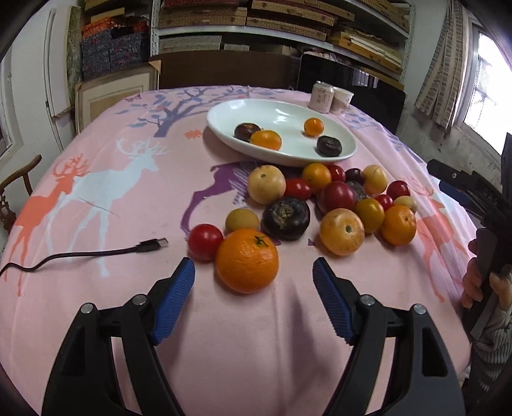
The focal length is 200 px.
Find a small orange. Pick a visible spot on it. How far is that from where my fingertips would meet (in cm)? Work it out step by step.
Where the fingertips would meet: at (252, 262), depth ~ 13.1 cm
Small orange: at (246, 259), depth ~ 12.0 cm
Forward = object depth - fingertip depth = 12.0 - 13.1 = -1.1 cm
Right of the fingertips ~ -0.4 cm
Down from the fingertips ~ -0.5 cm
Straight-line distance = sqrt(forward**2 + right**2 + down**2) = sqrt((-1.1)**2 + (-0.4)**2 + (-0.5)**2) = 1.3 cm
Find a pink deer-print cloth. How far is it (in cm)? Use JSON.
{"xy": [146, 172], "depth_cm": 22.3}
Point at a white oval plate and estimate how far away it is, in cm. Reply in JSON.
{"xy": [281, 117], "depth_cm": 38.3}
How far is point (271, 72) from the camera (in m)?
1.015
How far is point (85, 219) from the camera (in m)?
0.154
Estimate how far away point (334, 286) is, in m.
0.084
